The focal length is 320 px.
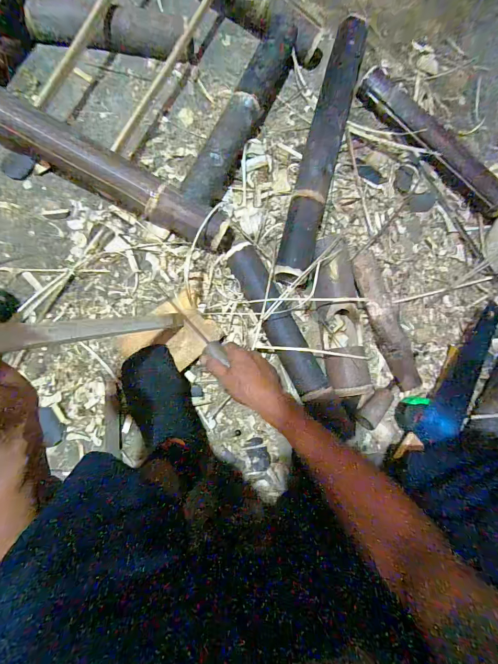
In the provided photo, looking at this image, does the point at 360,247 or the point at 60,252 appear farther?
the point at 360,247

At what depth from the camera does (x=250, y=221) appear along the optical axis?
2.041 ft

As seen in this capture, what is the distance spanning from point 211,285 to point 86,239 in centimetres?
24.2

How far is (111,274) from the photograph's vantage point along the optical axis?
1.944 ft

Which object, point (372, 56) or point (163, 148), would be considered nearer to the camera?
point (163, 148)

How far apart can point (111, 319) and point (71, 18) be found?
0.591 m

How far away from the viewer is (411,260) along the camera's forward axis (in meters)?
0.698

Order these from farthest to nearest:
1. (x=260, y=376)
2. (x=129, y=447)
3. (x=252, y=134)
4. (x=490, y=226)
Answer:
(x=490, y=226) > (x=252, y=134) > (x=129, y=447) > (x=260, y=376)

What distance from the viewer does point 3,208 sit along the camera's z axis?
1.876 ft

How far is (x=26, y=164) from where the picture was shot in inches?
22.96

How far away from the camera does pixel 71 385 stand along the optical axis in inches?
22.35

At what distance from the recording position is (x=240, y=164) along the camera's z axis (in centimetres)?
63.4

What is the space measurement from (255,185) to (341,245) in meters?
0.210

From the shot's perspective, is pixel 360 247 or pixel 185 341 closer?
pixel 185 341

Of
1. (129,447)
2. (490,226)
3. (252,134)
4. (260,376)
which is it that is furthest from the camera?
(490,226)

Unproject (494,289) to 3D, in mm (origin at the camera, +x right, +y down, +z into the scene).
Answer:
(545, -94, 712)

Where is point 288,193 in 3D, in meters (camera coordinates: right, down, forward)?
(0.080, -0.280, 0.647)

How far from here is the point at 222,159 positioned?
582 mm

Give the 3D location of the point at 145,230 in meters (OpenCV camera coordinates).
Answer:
(-0.196, -0.191, 0.604)

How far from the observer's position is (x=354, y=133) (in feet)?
2.296

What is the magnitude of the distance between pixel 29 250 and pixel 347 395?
2.096ft

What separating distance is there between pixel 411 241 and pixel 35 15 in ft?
2.749

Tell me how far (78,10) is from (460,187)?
0.863 m
